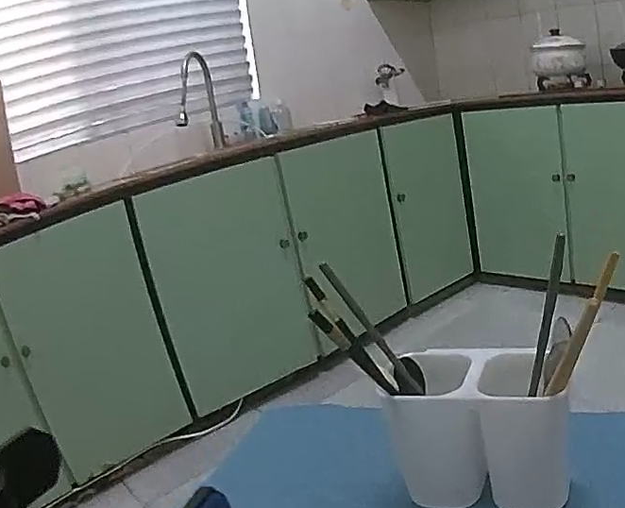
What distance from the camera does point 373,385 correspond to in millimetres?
1771

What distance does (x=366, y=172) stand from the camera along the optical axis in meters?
2.028

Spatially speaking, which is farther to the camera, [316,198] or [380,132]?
[380,132]

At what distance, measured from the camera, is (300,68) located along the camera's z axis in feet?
8.094

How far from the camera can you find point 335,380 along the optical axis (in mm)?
1870

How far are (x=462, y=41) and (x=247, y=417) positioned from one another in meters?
2.129

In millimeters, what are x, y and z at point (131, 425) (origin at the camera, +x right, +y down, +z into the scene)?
(-547, 471, 1585)

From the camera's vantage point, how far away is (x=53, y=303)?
143.6 cm

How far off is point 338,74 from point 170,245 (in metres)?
1.339

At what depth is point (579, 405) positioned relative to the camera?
1379 millimetres

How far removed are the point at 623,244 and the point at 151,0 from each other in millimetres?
1993

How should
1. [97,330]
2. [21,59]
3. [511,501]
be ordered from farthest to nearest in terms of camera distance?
[21,59], [97,330], [511,501]

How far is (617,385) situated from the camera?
1.414m

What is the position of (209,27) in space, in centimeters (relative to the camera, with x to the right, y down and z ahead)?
(-45.6, -90.5, 220.5)

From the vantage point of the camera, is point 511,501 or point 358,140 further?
point 358,140

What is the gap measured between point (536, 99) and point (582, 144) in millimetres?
244

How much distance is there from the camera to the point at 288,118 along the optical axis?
7.848 feet

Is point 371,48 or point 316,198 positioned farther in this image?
point 371,48

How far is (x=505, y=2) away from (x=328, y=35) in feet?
2.837

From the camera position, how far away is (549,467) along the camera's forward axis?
40.0 centimetres

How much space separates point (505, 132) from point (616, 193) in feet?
1.657

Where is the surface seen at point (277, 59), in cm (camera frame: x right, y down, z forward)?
(-18.3, -82.9, 239.6)

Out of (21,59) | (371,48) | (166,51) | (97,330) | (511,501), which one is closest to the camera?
(511,501)
